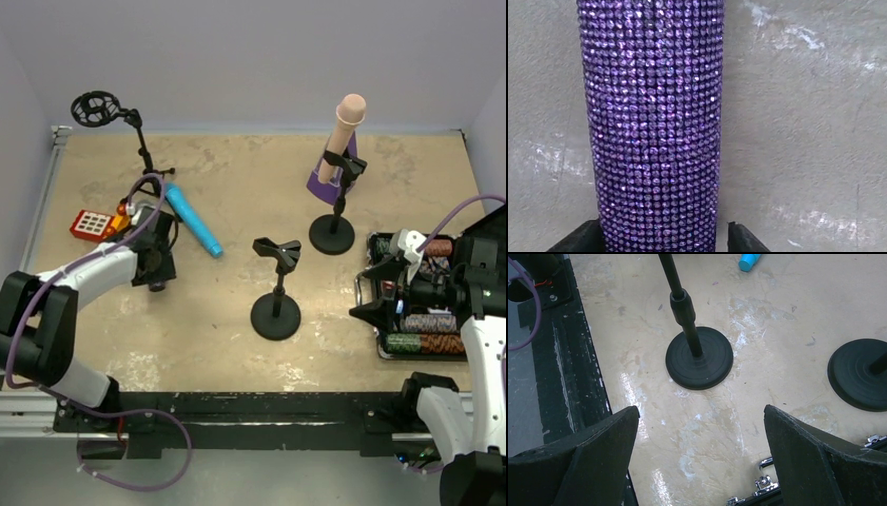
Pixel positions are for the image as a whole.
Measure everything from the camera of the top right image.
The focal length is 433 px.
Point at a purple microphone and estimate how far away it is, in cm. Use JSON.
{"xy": [653, 95], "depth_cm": 10.8}
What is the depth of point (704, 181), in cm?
12.3
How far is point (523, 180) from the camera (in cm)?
15.7
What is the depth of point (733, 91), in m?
0.145
